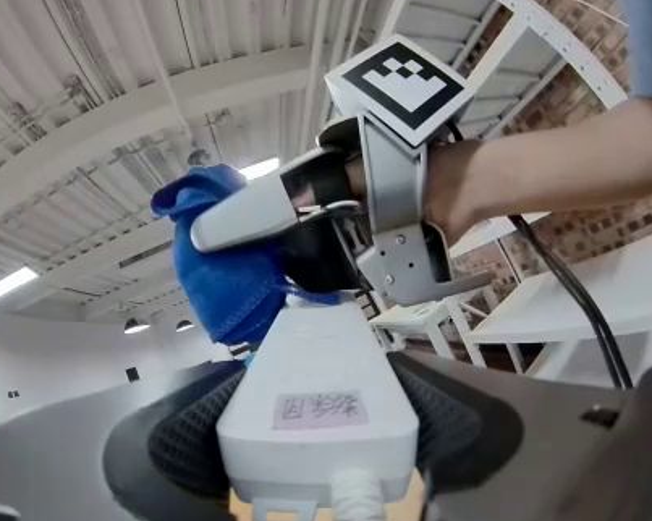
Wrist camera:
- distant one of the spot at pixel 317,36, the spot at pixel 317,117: The spot at pixel 317,117
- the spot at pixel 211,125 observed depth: 1.82 m
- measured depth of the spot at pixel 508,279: 1.50 m
